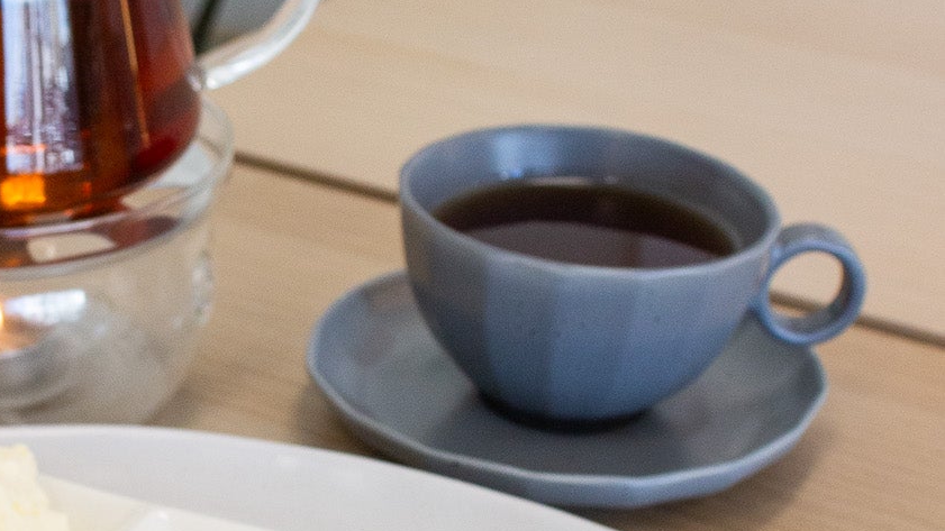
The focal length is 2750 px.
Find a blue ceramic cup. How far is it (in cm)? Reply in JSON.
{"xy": [601, 309], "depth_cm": 66.2}
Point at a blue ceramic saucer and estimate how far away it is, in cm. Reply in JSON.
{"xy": [541, 459], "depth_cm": 69.2}
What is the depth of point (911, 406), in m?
0.730
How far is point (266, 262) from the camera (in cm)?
80.4
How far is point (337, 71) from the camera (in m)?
0.928
